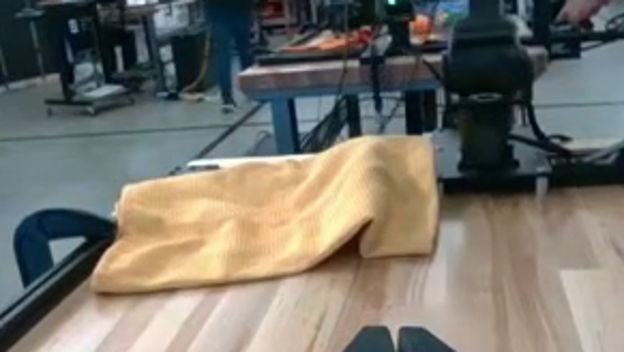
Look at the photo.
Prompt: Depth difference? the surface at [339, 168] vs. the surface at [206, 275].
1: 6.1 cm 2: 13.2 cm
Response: 2

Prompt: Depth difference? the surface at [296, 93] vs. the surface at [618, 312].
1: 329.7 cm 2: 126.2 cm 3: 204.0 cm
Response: 2

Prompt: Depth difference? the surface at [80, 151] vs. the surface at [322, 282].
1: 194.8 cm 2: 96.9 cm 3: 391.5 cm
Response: 3

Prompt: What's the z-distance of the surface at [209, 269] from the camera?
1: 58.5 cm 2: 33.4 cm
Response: 1

